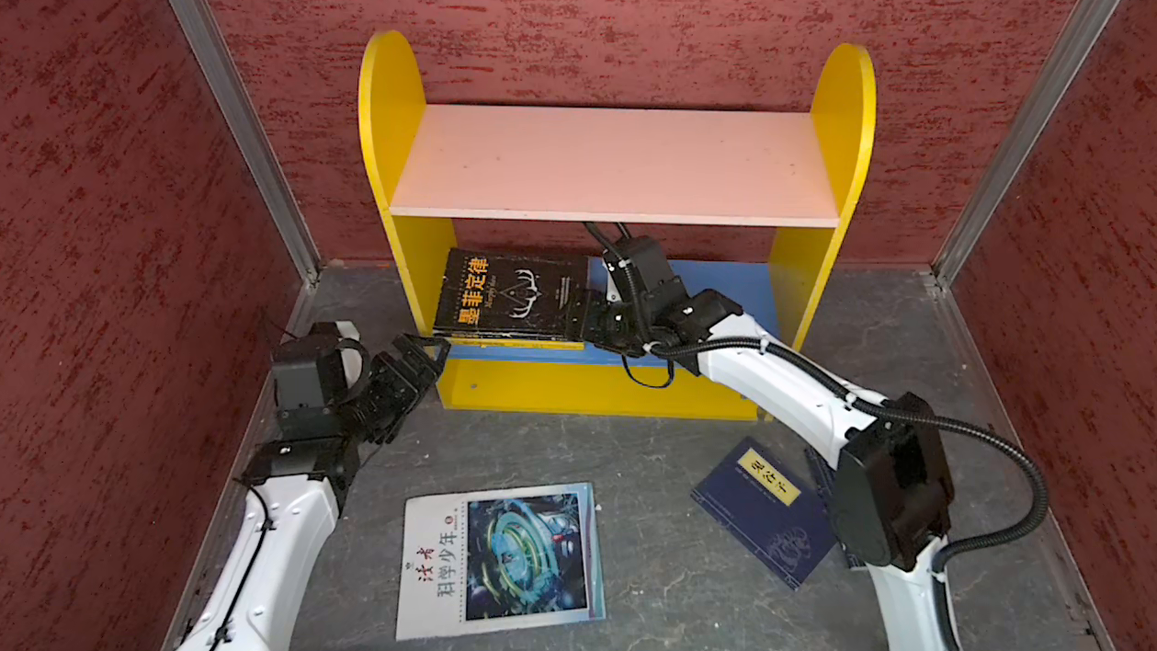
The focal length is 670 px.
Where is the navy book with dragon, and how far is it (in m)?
(792, 550), 0.899 m
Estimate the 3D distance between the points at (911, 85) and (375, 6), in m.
0.79
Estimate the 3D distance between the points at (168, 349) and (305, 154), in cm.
40.3
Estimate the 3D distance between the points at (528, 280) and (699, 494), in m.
0.39
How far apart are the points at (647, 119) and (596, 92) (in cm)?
19.2
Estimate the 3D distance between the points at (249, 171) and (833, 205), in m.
0.91
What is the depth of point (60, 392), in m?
0.69
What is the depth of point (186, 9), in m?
0.89
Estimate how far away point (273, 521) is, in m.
0.52
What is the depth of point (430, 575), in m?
0.87
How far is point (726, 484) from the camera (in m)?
0.98
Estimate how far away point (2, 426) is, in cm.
62.5
